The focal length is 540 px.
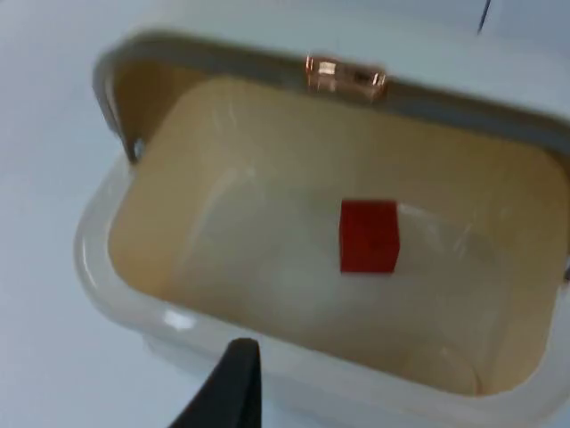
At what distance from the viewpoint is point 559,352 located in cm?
33.0

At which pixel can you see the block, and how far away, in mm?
[368, 234], 469 mm

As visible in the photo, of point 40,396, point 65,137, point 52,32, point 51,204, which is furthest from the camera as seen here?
point 52,32

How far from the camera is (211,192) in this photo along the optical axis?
548mm

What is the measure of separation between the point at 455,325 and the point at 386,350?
0.209 feet

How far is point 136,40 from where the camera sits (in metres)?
0.349

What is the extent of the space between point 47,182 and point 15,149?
0.066m

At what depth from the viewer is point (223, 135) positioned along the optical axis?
0.514 metres

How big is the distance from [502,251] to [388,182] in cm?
11.7

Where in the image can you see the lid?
[222, 58]

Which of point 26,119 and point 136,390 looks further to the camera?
point 26,119

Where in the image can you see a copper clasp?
(346, 77)

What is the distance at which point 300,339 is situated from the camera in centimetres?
47.3

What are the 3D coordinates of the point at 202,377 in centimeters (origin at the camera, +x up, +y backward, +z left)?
(-12.5, -46.1, 6.9)

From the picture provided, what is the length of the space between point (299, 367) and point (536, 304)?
181mm

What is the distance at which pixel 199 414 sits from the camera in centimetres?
8.2

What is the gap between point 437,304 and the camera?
482 millimetres

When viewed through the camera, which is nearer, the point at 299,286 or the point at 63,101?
the point at 299,286

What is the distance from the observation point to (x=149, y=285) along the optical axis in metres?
0.460

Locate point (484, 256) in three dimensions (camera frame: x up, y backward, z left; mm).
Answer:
(-25, -496, -182)

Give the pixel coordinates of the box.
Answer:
(98, 267)
